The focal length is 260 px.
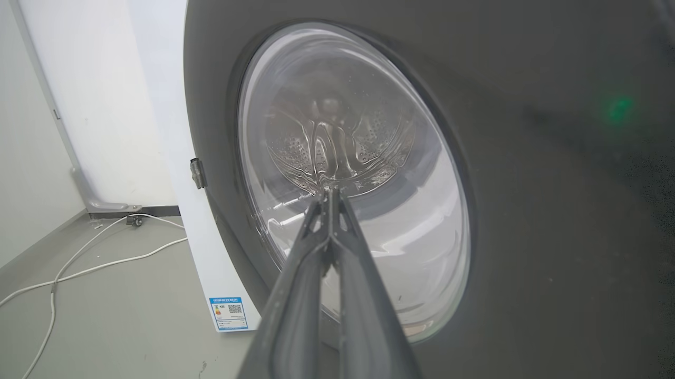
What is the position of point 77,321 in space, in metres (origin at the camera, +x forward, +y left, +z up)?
(0.668, 0.704, -0.382)

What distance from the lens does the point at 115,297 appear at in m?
0.745

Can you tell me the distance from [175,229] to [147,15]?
36.55 inches

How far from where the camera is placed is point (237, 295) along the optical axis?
22.08 inches

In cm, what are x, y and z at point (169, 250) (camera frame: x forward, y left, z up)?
(93.8, 60.8, -24.9)

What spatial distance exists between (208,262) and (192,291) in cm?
34.5

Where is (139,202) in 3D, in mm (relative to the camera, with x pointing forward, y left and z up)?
(1099, 843, -88)

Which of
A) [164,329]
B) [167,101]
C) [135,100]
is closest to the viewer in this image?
[167,101]

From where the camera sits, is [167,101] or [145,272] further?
[145,272]

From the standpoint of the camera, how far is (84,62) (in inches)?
33.48

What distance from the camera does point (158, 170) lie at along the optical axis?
1.046m

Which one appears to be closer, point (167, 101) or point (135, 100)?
point (167, 101)

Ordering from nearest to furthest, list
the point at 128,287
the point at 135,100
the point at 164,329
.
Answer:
the point at 164,329, the point at 128,287, the point at 135,100

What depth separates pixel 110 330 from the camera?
650mm

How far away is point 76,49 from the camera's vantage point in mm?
830

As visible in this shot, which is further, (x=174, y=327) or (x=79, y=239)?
(x=79, y=239)

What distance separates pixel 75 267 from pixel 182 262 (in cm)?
37.3

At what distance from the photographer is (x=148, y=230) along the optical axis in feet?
3.434

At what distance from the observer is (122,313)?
697 mm

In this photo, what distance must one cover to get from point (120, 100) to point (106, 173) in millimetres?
325

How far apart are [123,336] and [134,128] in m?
0.719

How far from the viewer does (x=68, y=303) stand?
0.722 m

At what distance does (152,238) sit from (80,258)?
0.768 feet
